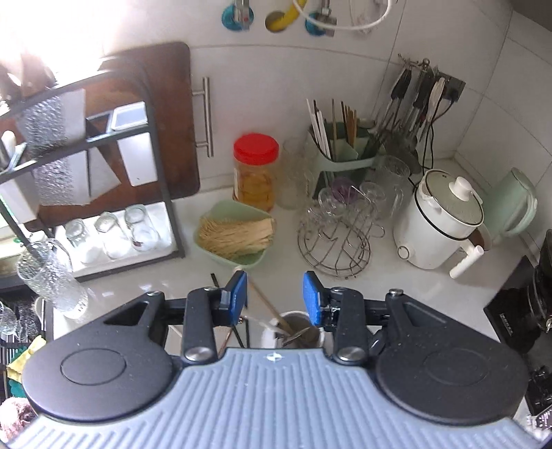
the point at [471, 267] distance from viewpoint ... 585 mm
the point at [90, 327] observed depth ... 60 mm
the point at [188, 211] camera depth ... 595 mm
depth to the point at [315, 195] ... 598 mm
